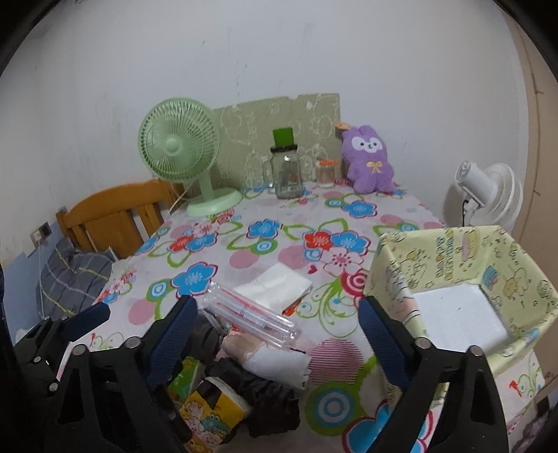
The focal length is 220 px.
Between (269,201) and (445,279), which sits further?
(269,201)

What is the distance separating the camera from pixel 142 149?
0.425 m

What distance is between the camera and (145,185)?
665mm

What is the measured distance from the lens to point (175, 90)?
523 mm

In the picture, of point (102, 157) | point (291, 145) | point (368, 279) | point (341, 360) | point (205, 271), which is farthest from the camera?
point (102, 157)

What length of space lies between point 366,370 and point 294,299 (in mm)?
119

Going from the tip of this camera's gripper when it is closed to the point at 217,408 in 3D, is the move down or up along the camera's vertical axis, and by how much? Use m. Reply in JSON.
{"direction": "down", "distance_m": 0.092}

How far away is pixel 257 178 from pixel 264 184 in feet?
0.100

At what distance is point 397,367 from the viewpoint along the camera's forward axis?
0.203ft

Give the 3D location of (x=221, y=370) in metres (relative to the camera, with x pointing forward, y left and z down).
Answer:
(0.166, 0.051, 0.121)

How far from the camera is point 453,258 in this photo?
189 mm

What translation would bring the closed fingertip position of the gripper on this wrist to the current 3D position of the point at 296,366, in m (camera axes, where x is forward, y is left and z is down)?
(0.037, -0.016, 0.077)

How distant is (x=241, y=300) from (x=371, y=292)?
14.0 centimetres

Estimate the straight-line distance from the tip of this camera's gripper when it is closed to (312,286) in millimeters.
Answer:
162

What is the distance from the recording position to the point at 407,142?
57.0 cm

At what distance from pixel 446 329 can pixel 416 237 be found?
0.116m

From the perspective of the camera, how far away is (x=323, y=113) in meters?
0.558

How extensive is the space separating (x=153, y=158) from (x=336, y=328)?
519mm

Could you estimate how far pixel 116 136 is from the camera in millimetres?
592

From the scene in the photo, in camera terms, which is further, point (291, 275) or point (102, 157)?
point (102, 157)

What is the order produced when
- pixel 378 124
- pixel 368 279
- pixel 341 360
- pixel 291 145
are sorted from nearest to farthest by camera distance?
pixel 341 360, pixel 368 279, pixel 291 145, pixel 378 124

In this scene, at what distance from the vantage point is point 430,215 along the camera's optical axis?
39.4cm

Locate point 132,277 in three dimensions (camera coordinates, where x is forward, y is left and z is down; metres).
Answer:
(0.355, 0.290, 0.078)

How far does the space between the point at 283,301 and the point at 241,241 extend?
0.202 metres

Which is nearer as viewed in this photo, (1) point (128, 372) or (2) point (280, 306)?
(1) point (128, 372)

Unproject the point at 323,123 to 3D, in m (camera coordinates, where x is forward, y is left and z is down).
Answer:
(0.576, -0.140, -0.350)

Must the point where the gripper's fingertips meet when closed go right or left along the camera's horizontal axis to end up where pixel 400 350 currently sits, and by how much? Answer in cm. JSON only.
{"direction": "right", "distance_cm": 4.5}
